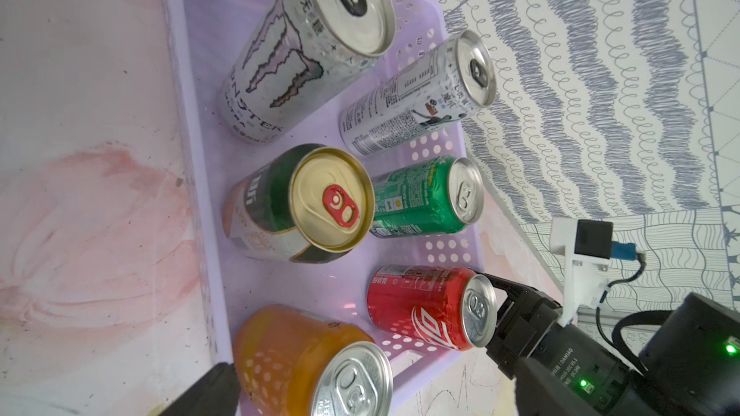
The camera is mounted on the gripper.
The three-part move needed to put the fingertips on the slim silver can at (322, 36) is 0.024 m left, 0.096 m up and 0.090 m forward.
To reach the gold-topped can at (299, 210), the hand has to go left.
Looking through the wrist camera, the vertical separation between the gripper's forward line and the gold-topped can at (299, 210) is 0.023 m up.
Lining my fingers up with the dark green-white can at (431, 194) takes a sideways move of 0.046 m right.
The forward offset of the orange can at (313, 368) from the gripper's fingertips along the approach axis is 0.039 m.
Seen from the wrist camera, the orange can at (313, 368) is offset from the fingertips by 0.033 m left.
